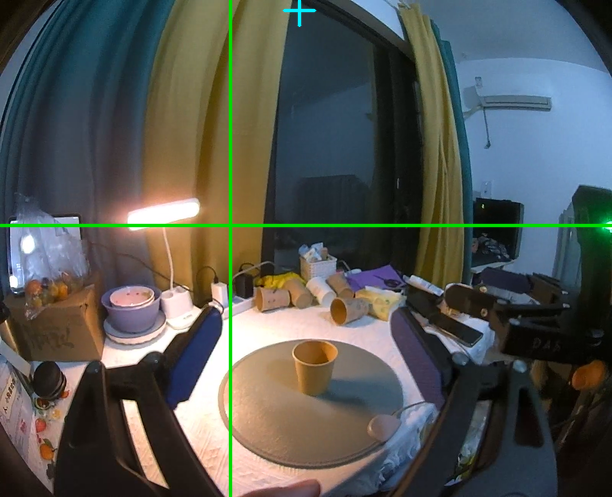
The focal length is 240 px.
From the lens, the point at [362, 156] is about 120.9 centimeters away.
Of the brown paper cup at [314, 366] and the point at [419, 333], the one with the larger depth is the brown paper cup at [314, 366].
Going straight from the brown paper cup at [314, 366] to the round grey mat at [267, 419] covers 11.2 centimeters.
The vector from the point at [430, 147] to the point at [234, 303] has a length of 120.4 centimeters.
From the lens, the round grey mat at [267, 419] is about 27.5 centimeters away.
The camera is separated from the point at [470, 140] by 164.0 centimeters.
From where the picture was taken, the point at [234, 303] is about 62.8 centimeters away.
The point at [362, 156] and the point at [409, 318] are 126.4 centimeters apart.
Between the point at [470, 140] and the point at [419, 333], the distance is 242.3 centimeters.
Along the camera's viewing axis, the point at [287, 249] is 93.7 centimeters out.
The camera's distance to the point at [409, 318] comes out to 10.0 centimeters.
